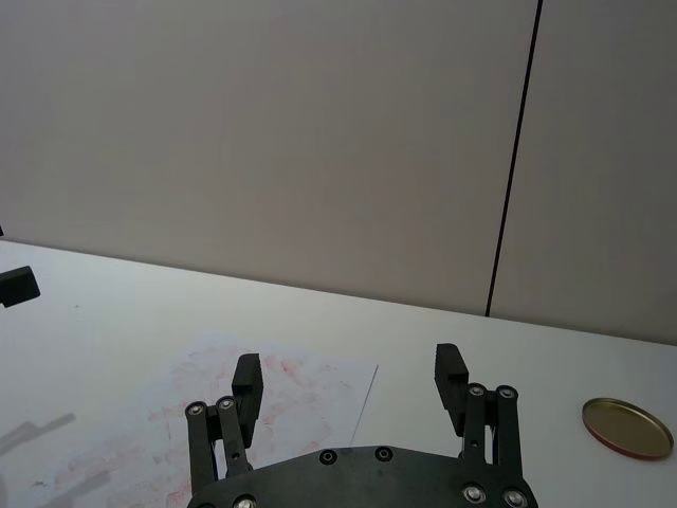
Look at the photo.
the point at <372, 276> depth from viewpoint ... 55 cm.
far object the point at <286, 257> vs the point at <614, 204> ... The point at <286, 257>.
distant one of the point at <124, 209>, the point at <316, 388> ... The point at <124, 209>.
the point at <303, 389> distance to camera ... 40 cm.
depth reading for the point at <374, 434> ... 35 cm.
